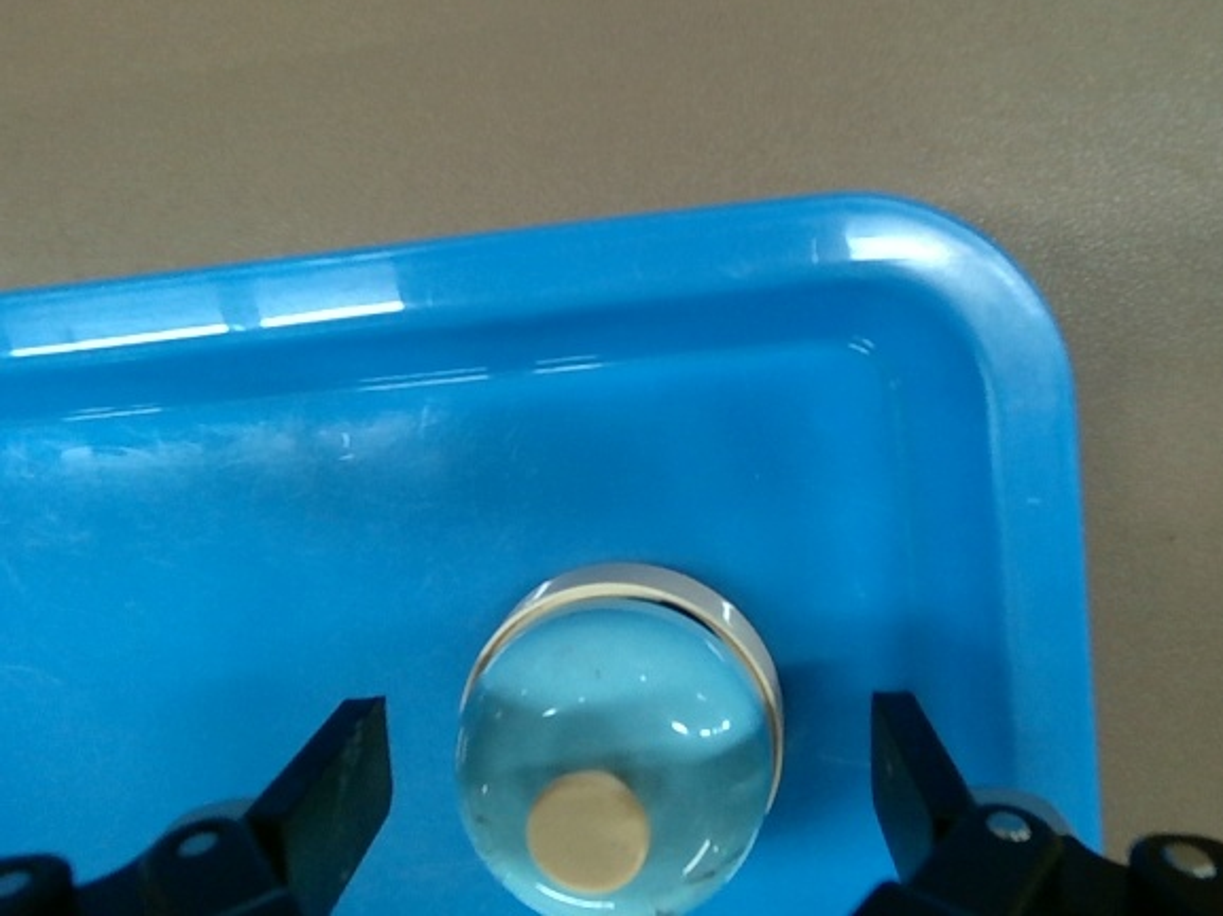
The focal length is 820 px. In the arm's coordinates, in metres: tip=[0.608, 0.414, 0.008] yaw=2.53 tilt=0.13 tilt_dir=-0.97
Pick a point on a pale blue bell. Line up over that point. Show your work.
Pale blue bell: pixel (619, 743)
Where the gripper would land: (629, 709)
Error right in the picture ≈ 0.003 m
Error up in the picture ≈ 0.007 m (measured in the arm's xy plane; from this camera angle, the point appears below the landing spot)
Picture right, in the arm's axes = (cos(yaw), sin(yaw)) = (cos(2.53), sin(2.53)) = (-0.819, 0.574)
Picture up, in the arm's axes = (-sin(yaw), cos(yaw)) = (-0.574, -0.819)
Move = error right × picture right + error up × picture up = 0.003 × (-0.819, 0.574) + 0.007 × (-0.574, -0.819) = (-0.006, -0.004) m
Target = tip + move = (0.608, 0.414) + (-0.006, -0.004) = (0.602, 0.410) m
Length of the move = √((-0.006)² + (-0.004)²) = 0.007 m
Lined up already (within 0.02 m)? 0.007 < 0.02, so yes
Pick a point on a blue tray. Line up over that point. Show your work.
Blue tray: pixel (636, 259)
Where the gripper would land: (629, 709)
Error right in the picture ≈ 0.007 m
Error up in the picture ≈ 0.086 m
Picture right, in the arm's axes = (cos(yaw), sin(yaw)) = (cos(2.53), sin(2.53)) = (-0.819, 0.574)
Picture up, in the arm's axes = (-sin(yaw), cos(yaw)) = (-0.574, -0.819)
Move = error right × picture right + error up × picture up = 0.007 × (-0.819, 0.574) + 0.086 × (-0.574, -0.819) = (-0.055, -0.066) m
Target = tip + move = (0.608, 0.414) + (-0.055, -0.066) = (0.553, 0.348) m
Length of the move = √((-0.055)² + (-0.066)²) = 0.086 m
Lined up already (within 0.02 m)? 0.086 ≥ 0.02, so no
